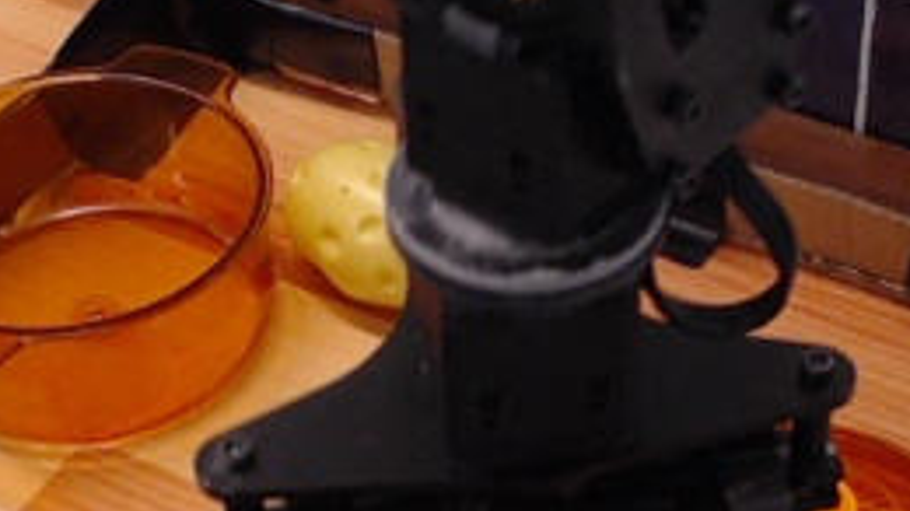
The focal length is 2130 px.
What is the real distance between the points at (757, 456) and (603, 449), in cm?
3.1
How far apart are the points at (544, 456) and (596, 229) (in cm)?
4.7
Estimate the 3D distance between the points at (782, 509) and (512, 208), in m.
0.08
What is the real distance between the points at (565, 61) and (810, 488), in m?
0.11
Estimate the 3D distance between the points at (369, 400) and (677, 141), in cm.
7.8
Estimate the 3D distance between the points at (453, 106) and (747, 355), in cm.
8.0
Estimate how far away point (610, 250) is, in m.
0.29
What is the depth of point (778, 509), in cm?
33.8
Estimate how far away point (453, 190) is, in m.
0.29
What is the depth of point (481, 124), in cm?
27.8
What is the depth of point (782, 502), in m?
0.34
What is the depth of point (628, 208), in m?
0.29
